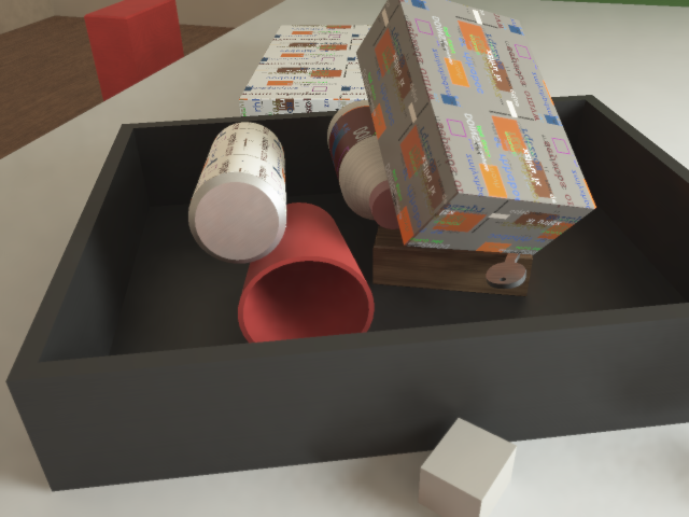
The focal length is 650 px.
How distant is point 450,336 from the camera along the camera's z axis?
0.990 feet

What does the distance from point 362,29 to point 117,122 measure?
33.8 centimetres

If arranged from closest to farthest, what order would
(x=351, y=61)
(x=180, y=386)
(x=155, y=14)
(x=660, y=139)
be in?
(x=180, y=386) → (x=660, y=139) → (x=351, y=61) → (x=155, y=14)

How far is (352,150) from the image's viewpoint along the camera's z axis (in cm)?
44.9

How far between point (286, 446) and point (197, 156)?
11.70 inches

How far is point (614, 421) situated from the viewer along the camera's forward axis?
34.5 cm

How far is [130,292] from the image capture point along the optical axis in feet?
1.506

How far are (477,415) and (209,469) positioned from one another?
0.138 meters

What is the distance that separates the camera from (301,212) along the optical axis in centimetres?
41.0

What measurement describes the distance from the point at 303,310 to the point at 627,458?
0.205 meters

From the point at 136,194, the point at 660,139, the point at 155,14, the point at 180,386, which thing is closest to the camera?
the point at 180,386

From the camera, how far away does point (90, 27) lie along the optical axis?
1.516 m

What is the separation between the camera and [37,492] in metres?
0.324

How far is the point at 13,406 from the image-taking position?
37.4 cm

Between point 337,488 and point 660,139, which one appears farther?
point 660,139

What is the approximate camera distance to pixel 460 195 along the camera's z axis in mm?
334

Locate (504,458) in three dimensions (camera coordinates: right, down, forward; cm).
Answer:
(7.5, 9.3, 30.4)

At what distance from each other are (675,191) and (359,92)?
323 mm

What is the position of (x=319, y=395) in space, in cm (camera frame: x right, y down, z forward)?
(-1.2, 6.5, 31.0)

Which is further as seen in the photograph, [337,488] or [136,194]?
[136,194]

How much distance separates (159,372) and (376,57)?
0.241 m

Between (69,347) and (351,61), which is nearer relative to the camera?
(69,347)

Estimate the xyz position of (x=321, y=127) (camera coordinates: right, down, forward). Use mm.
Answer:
(-19, -109, 543)
